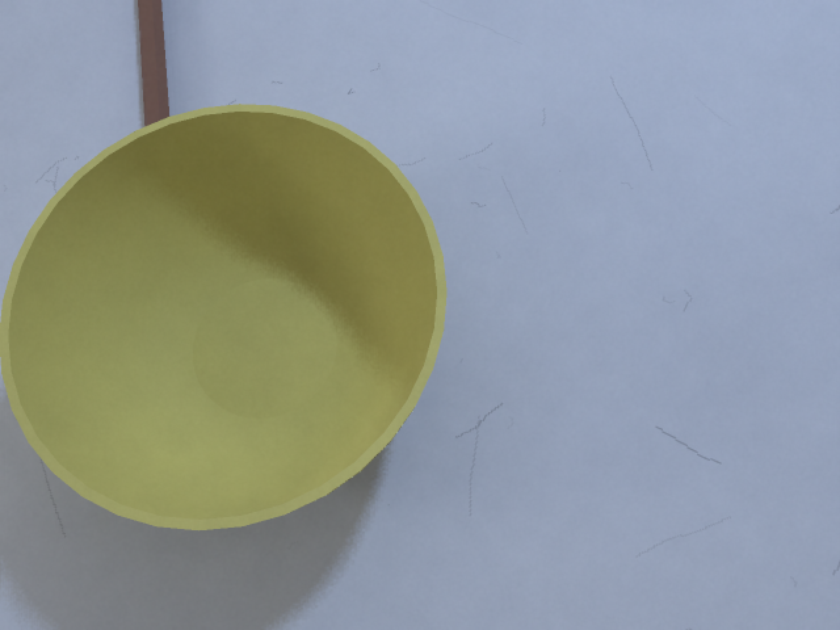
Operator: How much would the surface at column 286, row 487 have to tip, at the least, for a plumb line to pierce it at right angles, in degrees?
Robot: 61
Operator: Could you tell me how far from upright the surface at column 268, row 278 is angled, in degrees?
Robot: 84
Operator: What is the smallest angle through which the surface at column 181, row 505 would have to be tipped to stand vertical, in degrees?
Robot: 19
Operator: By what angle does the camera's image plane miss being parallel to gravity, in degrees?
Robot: 71
